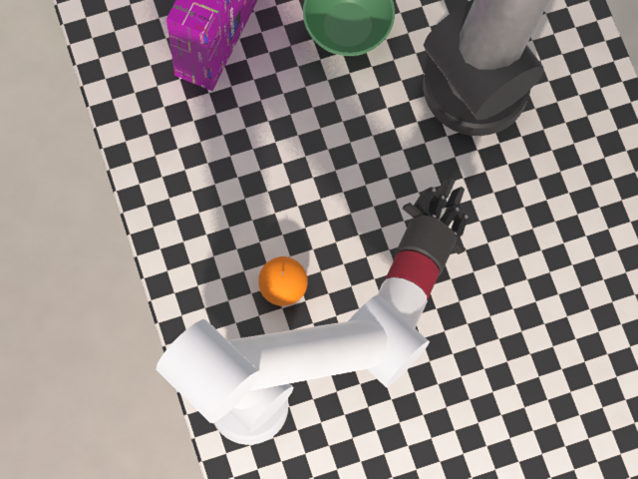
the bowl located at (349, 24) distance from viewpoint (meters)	2.25
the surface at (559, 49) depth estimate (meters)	2.25
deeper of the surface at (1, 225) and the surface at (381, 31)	surface at (1, 225)
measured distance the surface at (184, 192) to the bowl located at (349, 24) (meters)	0.31
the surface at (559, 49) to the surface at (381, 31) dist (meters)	0.23
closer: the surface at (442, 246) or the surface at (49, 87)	surface at (442, 246)
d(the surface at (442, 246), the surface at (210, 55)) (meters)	0.37
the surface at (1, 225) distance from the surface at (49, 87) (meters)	0.27
